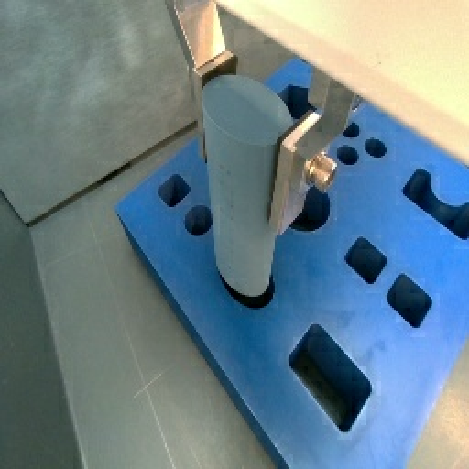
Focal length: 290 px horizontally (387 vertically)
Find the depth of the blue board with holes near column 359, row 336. I'd estimate 17.8cm.
